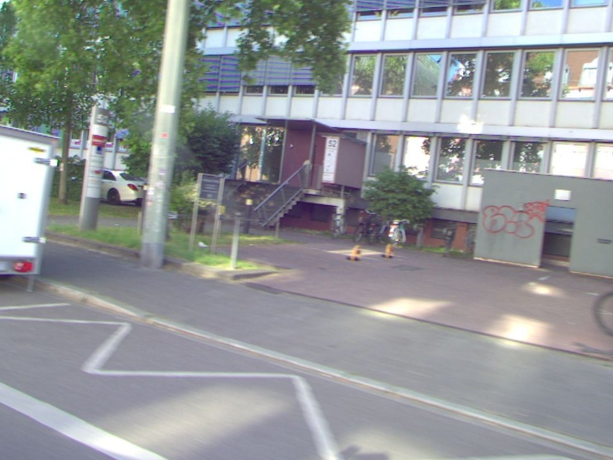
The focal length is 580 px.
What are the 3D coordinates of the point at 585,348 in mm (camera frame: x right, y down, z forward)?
(3559, 1449, 7534)

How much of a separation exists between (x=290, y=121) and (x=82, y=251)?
45.9 ft

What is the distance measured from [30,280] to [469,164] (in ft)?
60.8

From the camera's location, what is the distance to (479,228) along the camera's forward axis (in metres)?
19.8

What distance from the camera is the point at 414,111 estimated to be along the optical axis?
24.2m

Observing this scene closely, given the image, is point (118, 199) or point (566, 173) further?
point (118, 199)

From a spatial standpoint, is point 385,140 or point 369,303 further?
point 385,140

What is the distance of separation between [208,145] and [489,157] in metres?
12.6

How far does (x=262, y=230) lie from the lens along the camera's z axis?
21514 mm

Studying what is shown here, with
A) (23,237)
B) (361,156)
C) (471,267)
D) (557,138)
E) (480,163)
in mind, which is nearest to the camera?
(23,237)

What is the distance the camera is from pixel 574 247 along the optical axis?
18.7 m

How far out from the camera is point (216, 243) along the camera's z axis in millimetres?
14642

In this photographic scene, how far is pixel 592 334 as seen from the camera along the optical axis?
8.47 m

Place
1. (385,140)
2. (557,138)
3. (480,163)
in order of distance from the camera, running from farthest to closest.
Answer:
(385,140), (480,163), (557,138)

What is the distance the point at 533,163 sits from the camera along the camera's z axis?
2694 centimetres

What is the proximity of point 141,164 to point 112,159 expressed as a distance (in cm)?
1442

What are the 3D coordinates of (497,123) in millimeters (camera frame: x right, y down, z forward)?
(7414, -3966, 22530)

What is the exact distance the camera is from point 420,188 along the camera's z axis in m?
21.8

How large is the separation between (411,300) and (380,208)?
489 inches

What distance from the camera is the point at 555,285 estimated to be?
14.6 m

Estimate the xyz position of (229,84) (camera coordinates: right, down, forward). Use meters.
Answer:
(-3.84, -7.03, 28.73)

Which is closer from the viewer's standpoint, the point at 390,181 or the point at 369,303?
the point at 369,303

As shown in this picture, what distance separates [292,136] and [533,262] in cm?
1253
